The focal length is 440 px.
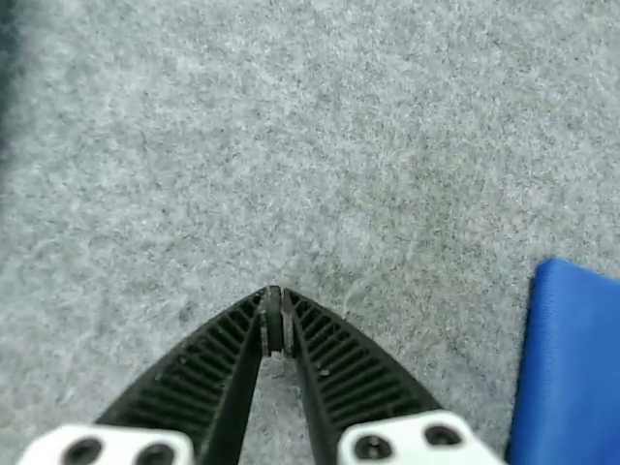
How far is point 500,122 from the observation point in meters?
0.195

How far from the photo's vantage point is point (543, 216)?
7.54 inches

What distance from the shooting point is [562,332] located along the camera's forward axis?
16.8 cm

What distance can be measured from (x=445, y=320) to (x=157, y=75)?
0.477ft

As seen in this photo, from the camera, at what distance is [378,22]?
0.190 m

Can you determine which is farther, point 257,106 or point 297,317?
point 257,106

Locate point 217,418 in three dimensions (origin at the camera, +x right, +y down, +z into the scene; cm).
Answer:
(-1.5, 3.5, 8.2)

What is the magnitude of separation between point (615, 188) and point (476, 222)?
0.242ft

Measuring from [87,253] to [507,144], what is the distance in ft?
0.573

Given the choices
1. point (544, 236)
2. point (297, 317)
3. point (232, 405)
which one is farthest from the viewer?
point (544, 236)

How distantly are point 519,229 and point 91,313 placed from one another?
170 mm

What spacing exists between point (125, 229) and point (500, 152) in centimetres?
15.6

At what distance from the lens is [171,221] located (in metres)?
0.160

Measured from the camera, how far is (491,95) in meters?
0.196

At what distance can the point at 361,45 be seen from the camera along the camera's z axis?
0.187 metres

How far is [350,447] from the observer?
0.072m

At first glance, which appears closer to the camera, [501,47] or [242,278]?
[242,278]

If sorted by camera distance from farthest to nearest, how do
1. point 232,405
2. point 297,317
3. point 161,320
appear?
1. point 161,320
2. point 297,317
3. point 232,405

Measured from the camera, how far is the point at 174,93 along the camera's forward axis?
6.62 inches

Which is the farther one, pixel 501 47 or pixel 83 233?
pixel 501 47

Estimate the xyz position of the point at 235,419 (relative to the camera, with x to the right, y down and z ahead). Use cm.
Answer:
(-1.4, 4.1, 9.5)

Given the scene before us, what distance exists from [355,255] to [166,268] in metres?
0.070

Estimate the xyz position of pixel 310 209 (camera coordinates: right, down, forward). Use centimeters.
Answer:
(0.5, -0.7, 17.0)
